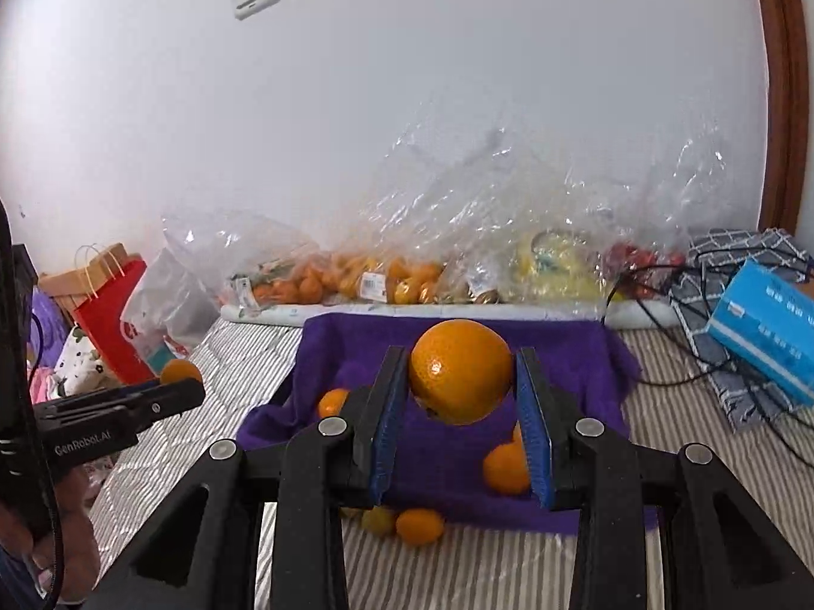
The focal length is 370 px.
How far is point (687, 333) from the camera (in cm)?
33.7
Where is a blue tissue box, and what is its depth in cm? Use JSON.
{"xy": [762, 319], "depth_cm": 25.6}
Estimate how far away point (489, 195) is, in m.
0.475
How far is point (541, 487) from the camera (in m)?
0.066
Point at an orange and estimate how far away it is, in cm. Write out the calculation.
Pixel: (462, 367)
Edge pixels: (417, 340), (501, 400)
Span in the image = √((501 - 417)² + (400 - 340)²) = 103 px
True span ≈ 3.2 cm
Depth = focal length × true span / span in the image = 370 × 3.2 / 103 = 11.5 cm
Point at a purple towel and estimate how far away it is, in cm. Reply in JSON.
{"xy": [585, 359], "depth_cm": 34.4}
